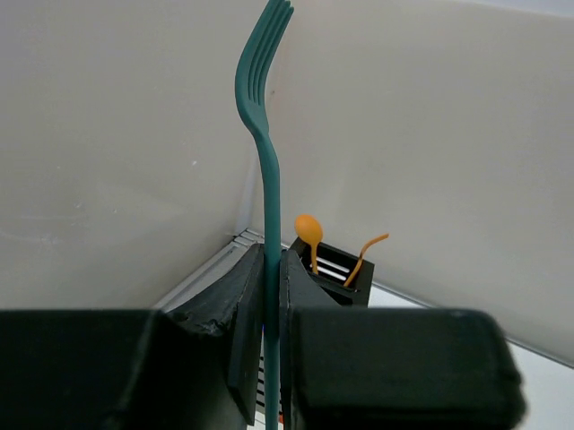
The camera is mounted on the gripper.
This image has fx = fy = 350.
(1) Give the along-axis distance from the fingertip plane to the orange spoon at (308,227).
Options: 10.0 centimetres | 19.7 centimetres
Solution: 19.7 centimetres
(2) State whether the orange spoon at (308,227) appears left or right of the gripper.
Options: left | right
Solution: right
